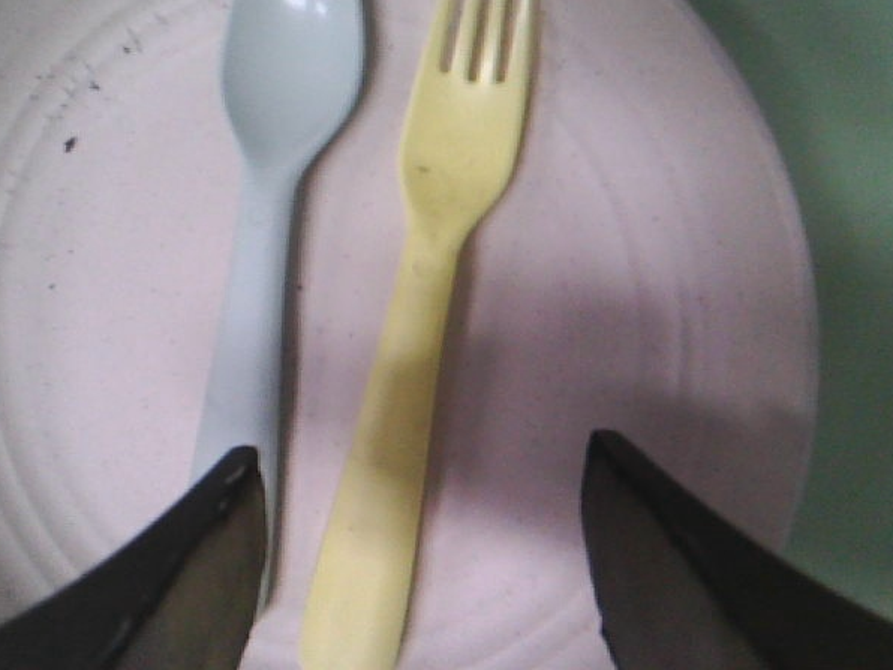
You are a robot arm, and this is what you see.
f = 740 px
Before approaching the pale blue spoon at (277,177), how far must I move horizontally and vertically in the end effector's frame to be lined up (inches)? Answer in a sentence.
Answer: The alignment correction needed for the pale blue spoon at (277,177) in the end effector's frame is 1.3 inches left and 1.5 inches up.
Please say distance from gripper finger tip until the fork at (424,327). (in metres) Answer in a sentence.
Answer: From the end effector fingertips to the fork at (424,327) it is 0.045 metres.
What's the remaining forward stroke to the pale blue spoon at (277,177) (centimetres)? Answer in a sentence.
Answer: The axial distance from the jaws to the pale blue spoon at (277,177) is 5.7 centimetres.
